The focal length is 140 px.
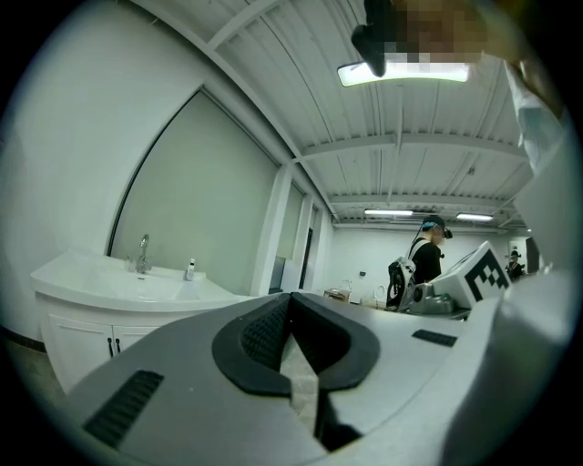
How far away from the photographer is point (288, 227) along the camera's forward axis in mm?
2384

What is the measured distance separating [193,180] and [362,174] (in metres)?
2.61

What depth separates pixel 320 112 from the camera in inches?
53.06

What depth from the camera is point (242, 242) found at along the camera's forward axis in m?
1.54

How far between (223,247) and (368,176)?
2.65 m

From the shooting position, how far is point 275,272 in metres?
2.38

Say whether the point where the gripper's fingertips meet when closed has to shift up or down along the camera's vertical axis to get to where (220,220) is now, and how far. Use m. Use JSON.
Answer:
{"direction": "up", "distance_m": 0.158}

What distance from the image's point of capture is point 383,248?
3.62m

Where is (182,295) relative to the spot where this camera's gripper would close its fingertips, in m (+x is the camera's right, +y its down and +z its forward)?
(-0.613, 0.311, 0.509)

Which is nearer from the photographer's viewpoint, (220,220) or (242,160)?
(220,220)

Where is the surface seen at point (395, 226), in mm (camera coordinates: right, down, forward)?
(2975, -142, 3294)

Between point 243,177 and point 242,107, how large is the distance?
0.79 m

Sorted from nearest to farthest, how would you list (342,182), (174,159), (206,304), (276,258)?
(206,304) < (174,159) < (276,258) < (342,182)

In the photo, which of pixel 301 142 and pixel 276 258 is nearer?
pixel 301 142

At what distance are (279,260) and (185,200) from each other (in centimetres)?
180.7

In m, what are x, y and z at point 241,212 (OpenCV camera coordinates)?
(-0.544, -0.213, 1.507)

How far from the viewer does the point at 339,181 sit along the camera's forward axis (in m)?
2.68

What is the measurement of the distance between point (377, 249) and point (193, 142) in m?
4.62

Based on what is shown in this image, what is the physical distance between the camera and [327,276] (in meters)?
3.98

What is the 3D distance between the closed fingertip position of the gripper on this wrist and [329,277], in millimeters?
4237

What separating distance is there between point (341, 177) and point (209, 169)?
2.33 metres

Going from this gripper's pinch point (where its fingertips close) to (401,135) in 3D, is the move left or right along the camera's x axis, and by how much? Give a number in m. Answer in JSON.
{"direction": "right", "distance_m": 1.288}

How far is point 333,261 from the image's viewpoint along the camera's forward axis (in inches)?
159.11

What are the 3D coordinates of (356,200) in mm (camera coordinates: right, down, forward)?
(1564, -716, 2985)

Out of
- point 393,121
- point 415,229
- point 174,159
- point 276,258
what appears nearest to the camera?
point 174,159

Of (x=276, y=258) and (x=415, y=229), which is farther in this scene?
(x=415, y=229)

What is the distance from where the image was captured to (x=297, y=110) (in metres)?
1.38
